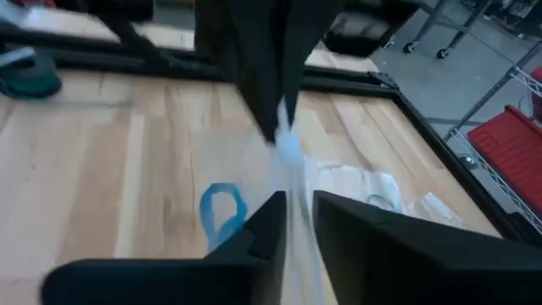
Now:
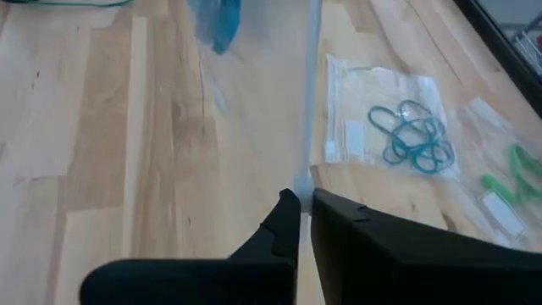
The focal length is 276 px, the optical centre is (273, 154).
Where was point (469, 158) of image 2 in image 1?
hidden
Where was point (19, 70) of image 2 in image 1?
[16, 163]
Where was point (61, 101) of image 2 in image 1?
[54, 194]
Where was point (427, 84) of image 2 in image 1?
[388, 180]
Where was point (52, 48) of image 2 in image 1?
[52, 142]
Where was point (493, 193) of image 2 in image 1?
hidden
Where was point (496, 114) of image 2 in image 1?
[447, 207]
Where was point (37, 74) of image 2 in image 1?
[33, 167]
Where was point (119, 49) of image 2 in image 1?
[117, 144]
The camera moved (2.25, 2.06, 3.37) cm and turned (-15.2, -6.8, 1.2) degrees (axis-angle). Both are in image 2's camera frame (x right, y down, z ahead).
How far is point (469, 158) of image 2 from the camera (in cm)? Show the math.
Match in image 1: hidden, so can't triangulate
Depth: about 32.9 cm
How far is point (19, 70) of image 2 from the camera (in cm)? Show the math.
Match in image 1: (16, 163)
Lens distortion: small
Corrected for the turn = (16, 163) rotated by (15.2, 6.8, -1.2) degrees = (66, 96)
Parallax in x = 66 - 19 = 47 px
Pixels from centre = 66 - 273 = -207 px
Depth = (focal length * move right - pixels from centre * move ahead) / parallax = (276 * 2.25 - (-207) * 3.37) / 47 = (621 - (-697.59)) / 47 = 1318.59 / 47 = 28.1 cm
